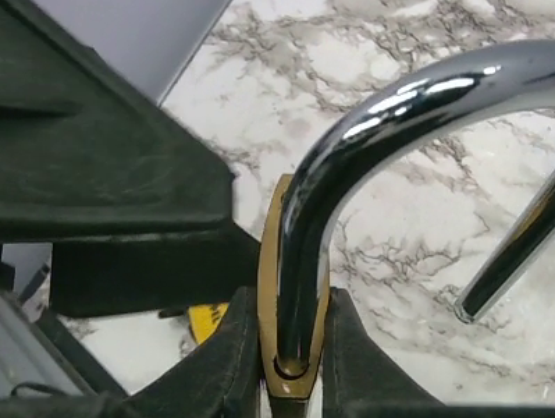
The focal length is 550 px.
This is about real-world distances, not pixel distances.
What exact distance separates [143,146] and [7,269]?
0.10 m

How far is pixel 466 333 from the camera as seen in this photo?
335 millimetres

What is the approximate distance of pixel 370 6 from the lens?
51.4cm

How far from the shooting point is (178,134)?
0.11m

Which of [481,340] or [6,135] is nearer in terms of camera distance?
[6,135]

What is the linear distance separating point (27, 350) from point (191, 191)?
54.4 cm

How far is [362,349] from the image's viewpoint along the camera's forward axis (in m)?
0.10

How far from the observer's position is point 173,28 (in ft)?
2.20

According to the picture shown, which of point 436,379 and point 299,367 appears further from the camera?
point 436,379

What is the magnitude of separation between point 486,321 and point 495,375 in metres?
0.03

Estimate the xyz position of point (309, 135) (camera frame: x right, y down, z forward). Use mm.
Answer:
(29, -64, 482)

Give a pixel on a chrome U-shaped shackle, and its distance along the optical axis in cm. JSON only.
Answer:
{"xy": [429, 103], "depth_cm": 7.8}

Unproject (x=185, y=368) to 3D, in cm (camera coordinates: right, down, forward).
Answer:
(-1.5, 2.7, 9.2)

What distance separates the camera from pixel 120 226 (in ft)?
0.33

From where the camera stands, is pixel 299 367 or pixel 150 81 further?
pixel 150 81

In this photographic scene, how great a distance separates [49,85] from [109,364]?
1.413 ft

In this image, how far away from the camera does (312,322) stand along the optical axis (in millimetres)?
111

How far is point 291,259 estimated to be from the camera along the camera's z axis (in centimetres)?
10.2
